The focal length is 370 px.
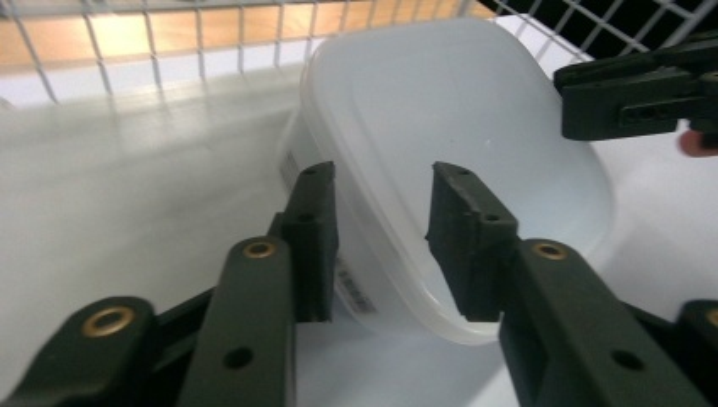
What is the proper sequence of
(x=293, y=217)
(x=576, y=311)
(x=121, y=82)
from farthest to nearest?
(x=121, y=82) → (x=293, y=217) → (x=576, y=311)

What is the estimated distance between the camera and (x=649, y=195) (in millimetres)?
300

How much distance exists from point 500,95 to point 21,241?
20.5cm

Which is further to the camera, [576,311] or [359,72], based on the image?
[359,72]

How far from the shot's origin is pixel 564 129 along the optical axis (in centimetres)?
16.3

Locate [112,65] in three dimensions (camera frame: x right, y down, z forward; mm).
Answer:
(-146, -82, 216)

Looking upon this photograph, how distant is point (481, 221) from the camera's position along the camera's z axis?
7.5 cm

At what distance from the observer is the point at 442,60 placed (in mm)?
163

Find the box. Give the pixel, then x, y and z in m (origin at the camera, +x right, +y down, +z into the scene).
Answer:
[458,109], at (0.042, -0.040, 0.155)

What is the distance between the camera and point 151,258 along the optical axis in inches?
5.76

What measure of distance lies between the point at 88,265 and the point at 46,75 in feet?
0.43

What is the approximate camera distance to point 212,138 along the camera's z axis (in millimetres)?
198

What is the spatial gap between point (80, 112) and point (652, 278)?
35.3 cm

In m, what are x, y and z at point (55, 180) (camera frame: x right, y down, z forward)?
(-0.132, -0.010, 0.158)

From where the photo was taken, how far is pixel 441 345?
17.2 cm

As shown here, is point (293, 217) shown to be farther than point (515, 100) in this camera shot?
No

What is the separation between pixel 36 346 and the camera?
0.390ft

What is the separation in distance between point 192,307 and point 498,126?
0.14 m
